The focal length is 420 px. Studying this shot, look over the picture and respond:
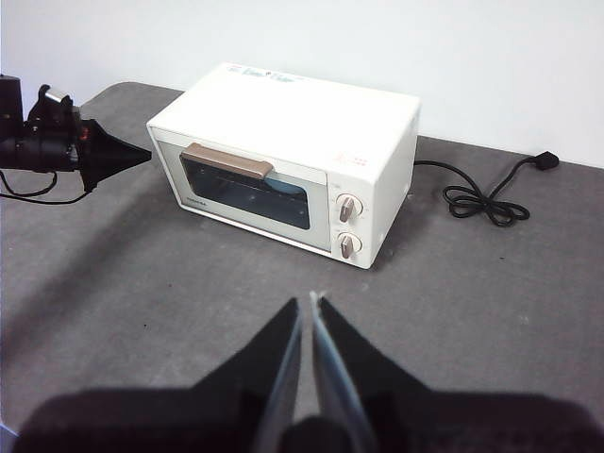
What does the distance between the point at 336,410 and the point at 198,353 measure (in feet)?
1.769

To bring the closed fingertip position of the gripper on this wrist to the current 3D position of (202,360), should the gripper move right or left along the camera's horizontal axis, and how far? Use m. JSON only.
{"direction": "left", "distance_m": 0.146}

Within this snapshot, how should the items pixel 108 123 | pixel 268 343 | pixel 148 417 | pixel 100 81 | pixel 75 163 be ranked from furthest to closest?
pixel 100 81 → pixel 108 123 → pixel 75 163 → pixel 268 343 → pixel 148 417

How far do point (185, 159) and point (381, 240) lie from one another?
0.318 metres

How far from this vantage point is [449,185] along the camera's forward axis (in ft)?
2.461

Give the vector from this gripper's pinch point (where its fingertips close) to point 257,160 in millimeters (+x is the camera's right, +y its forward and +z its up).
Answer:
(-71, 441, 113)

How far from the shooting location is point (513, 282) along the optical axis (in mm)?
640

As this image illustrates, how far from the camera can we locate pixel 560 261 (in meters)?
0.662

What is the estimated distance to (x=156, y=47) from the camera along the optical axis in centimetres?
102.7

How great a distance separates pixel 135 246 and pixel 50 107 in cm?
27.7

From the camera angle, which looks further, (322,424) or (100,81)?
(100,81)

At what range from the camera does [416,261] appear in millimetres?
678

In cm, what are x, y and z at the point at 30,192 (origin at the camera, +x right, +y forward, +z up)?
(-55.1, 84.5, 6.3)

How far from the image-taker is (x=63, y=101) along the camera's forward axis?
0.520 metres

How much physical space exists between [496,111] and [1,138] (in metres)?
0.787

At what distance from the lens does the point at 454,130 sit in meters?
0.871

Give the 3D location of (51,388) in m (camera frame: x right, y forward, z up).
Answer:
(-0.341, 0.564, -0.216)

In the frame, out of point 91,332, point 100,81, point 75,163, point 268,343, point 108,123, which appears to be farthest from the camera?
point 100,81

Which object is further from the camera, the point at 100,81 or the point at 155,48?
the point at 100,81

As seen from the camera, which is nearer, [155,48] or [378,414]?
[378,414]

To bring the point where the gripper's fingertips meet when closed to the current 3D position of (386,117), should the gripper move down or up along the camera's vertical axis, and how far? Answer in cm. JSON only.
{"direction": "up", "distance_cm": 17.8}

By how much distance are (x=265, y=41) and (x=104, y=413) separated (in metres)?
0.936

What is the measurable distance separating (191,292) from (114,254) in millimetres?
166

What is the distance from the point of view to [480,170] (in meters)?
0.821

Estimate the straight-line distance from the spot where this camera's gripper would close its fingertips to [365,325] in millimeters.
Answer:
492

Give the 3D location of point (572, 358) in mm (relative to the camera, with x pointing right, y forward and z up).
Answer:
(342, 556, -173)

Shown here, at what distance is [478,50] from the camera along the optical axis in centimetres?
73.5
